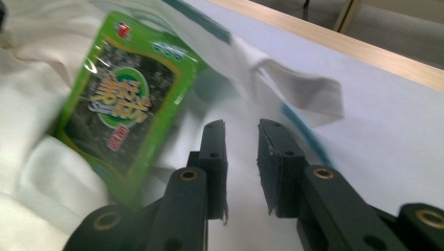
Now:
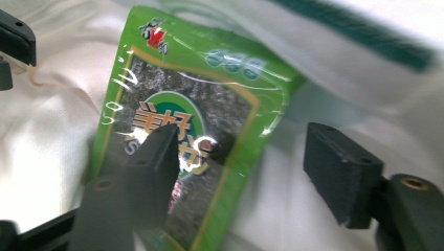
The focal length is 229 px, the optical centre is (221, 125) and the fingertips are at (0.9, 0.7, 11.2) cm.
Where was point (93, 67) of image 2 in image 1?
[72, 50]
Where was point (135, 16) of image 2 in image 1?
[112, 17]
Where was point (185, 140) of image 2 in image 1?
[134, 100]
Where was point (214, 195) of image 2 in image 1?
[147, 136]
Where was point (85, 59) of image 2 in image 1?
[65, 44]
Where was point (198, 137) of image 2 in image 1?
[143, 98]
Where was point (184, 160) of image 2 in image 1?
[131, 113]
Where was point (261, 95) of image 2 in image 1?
[182, 71]
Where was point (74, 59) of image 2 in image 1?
[56, 43]
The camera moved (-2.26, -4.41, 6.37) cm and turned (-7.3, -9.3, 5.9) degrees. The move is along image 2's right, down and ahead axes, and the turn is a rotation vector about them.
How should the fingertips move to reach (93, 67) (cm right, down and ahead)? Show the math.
Match in image 1: (72, 50)
Lens distortion: small
Corrected for the turn = (72, 50) rotated by (7.3, 9.3, -5.9) degrees = (107, 38)
Disparity in y = 38 − 67 = -29 px
Pixels from centre = 38 − 125 = -87 px
Depth = (focal length × move down − pixels from centre × move ahead) / disparity = (229 × (-4.41) − (-87) × 6.37) / (-29) = (-1009.89 − (-554.19)) / (-29) = -455.7 / (-29) = 15.7 cm
Right of the camera = (x − centre x) × depth / focal length = (93 − 221) × 15.7 / 229 = -8.8 cm
Down from the camera = (y − centre y) × depth / focal length = (67 − 125) × 15.7 / 229 = -4.0 cm
Offset = (right, down, depth) − fingertips = (-8.8, -4.0, 15.7) − (0.9, 0.7, 11.2) = (-9.7, -4.7, 4.5) cm
Between the fingers? no
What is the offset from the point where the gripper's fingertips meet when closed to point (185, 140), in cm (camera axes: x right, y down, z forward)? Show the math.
Match in image 1: (134, 100)
Lens distortion: small
Corrected for the turn = (134, 100) rotated by (7.3, 9.3, -5.9) degrees = (170, 79)
Disparity in y = 79 − 140 = -61 px
Pixels from centre = 79 − 125 = -46 px
Depth = (focal length × move down − pixels from centre × move ahead) / disparity = (229 × (-4.41) − (-46) × 6.37) / (-61) = (-1009.89 − (-293.02)) / (-61) = -716.87 / (-61) = 11.8 cm
Right of the camera = (x − centre x) × depth / focal length = (185 − 221) × 11.8 / 229 = -1.9 cm
Down from the camera = (y − centre y) × depth / focal length = (140 − 125) × 11.8 / 229 = 0.8 cm
Offset = (right, down, depth) − fingertips = (-1.9, 0.8, 11.8) − (0.9, 0.7, 11.2) = (-2.8, 0.1, 0.6) cm
Between the fingers? maybe
